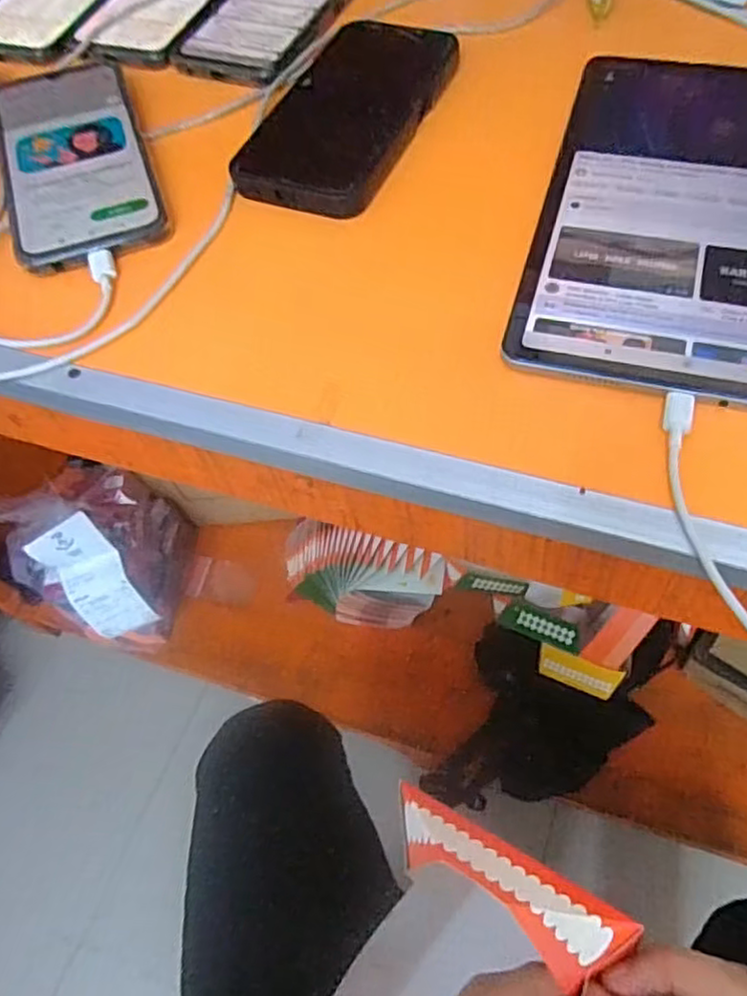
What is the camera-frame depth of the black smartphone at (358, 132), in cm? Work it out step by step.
Edge pixels: (404, 25), (283, 208)
Actual span across the line of sight ≈ 12.8 cm
Span in pixels = √((404 - 283)² + (208 - 25)²) = 219 px
Focal length ≈ 670 px
Depth = focal length · actual span / span in pixels = 670 · 12.8 / 219 = 39.2 cm
